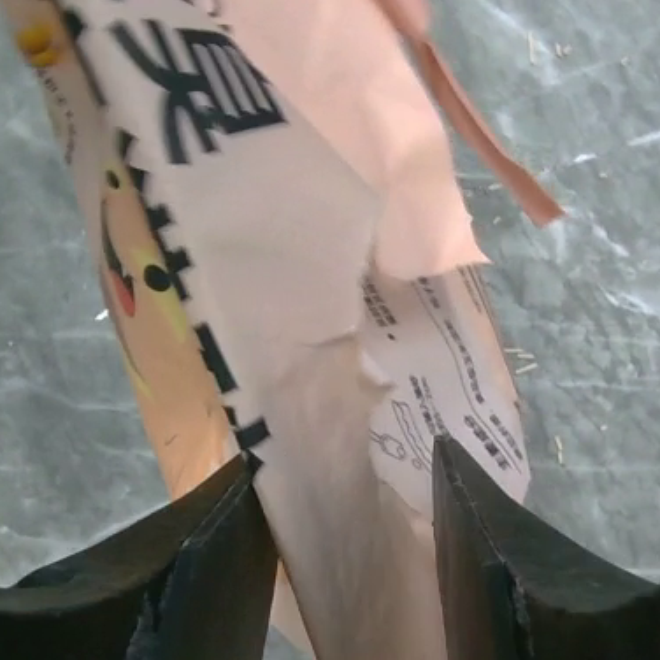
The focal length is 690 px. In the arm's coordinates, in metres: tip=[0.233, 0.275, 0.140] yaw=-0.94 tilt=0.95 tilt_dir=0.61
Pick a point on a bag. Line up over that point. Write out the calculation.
Bag: pixel (253, 139)
Going straight down, the gripper lands at: (357, 453)
Error right in the picture ≈ -0.017 m
Error up in the picture ≈ 0.052 m
Picture right, in the arm's axes = (cos(yaw), sin(yaw)) = (cos(-0.94), sin(-0.94)) = (0.590, -0.808)
Picture up, in the arm's axes = (-sin(yaw), cos(yaw)) = (0.808, 0.590)
Move = error right × picture right + error up × picture up = -0.017 × (0.590, -0.808) + 0.052 × (0.808, 0.590) = (0.032, 0.044) m
Goal = tip + move = (0.233, 0.275) + (0.032, 0.044) = (0.265, 0.319) m
Distance to move = √(0.032² + 0.044²) = 0.054 m
Lined up to begin with (within 0.02 m)? 0.054 ≥ 0.02, so no
